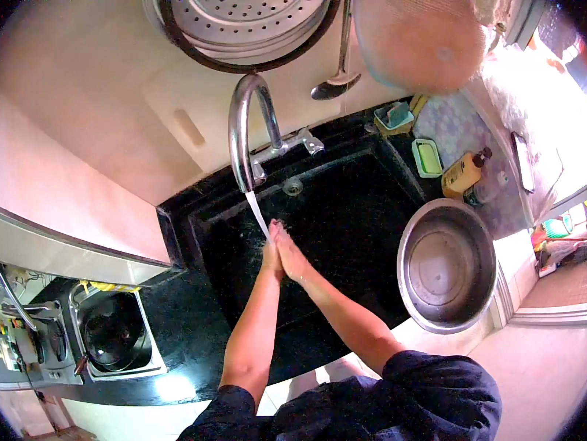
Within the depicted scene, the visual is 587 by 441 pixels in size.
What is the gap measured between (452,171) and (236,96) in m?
0.610

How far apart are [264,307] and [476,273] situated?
0.566 metres

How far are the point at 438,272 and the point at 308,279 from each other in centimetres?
36.4

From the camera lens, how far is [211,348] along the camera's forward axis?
526mm

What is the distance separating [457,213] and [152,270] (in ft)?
2.672

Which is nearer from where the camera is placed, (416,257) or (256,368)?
(256,368)

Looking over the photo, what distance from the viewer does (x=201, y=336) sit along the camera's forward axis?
0.537 m

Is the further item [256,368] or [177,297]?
[177,297]

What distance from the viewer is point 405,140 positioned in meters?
0.696

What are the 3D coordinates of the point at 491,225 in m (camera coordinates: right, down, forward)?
(0.547, 0.014, 0.442)

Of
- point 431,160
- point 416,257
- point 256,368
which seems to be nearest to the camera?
point 256,368

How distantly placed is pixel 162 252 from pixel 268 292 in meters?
0.277

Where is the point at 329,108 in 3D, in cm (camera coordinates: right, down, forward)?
(8.7, -27.0, 49.3)

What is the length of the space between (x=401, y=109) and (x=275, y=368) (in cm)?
83.0

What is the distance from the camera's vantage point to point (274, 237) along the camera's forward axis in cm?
51.6

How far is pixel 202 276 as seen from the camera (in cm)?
57.8

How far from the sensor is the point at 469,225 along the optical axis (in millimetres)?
483

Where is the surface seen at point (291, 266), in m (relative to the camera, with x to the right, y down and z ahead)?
(-0.003, 0.101, 0.487)

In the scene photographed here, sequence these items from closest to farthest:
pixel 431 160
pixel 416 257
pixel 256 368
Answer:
pixel 256 368, pixel 416 257, pixel 431 160

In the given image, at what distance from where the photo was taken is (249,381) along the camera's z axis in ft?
1.014

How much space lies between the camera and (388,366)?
273 mm

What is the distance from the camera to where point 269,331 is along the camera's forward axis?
414mm
